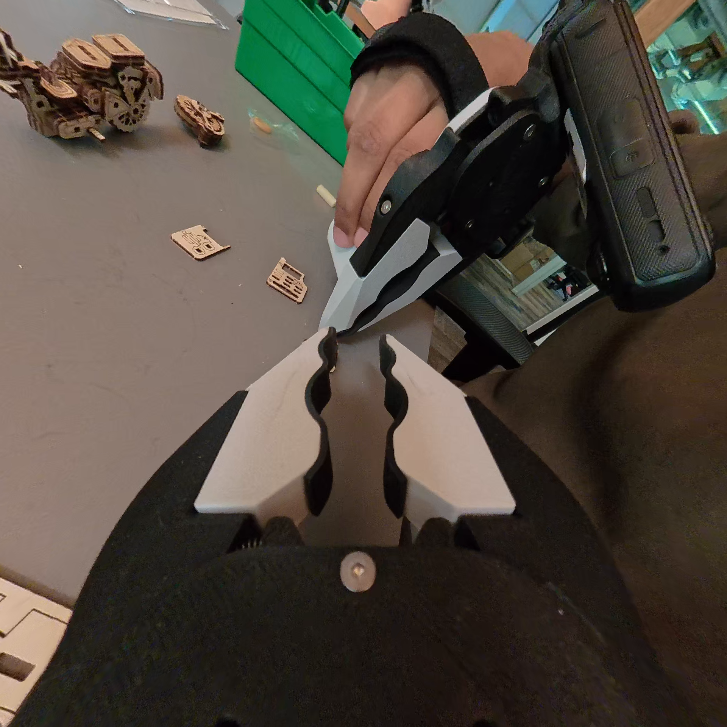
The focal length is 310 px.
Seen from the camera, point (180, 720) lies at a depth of 1.4 in.
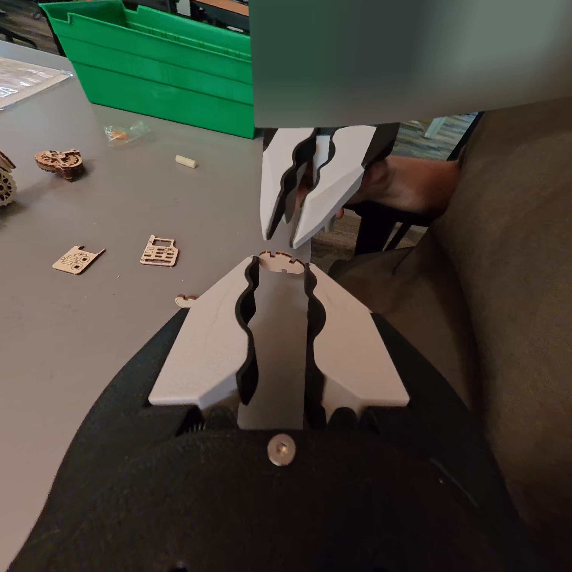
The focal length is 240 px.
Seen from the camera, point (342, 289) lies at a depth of 4.2 in.
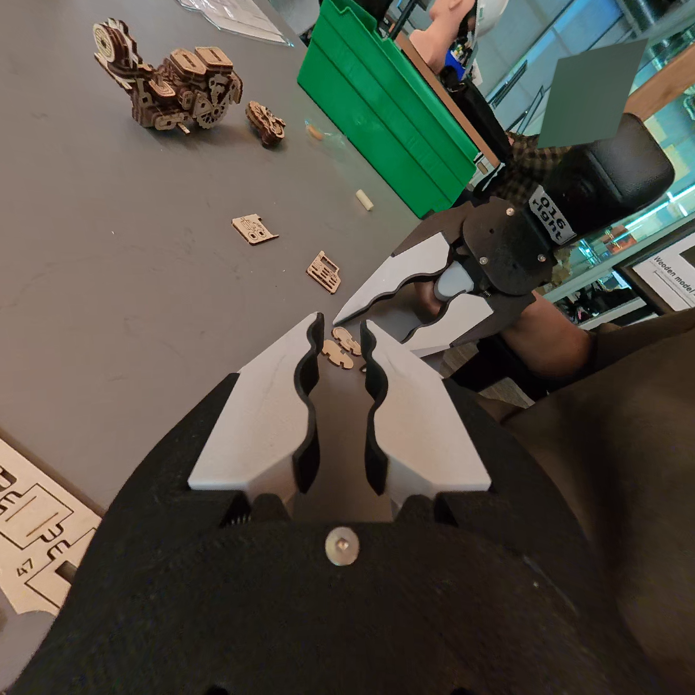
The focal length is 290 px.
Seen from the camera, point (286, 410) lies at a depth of 3.2 in.
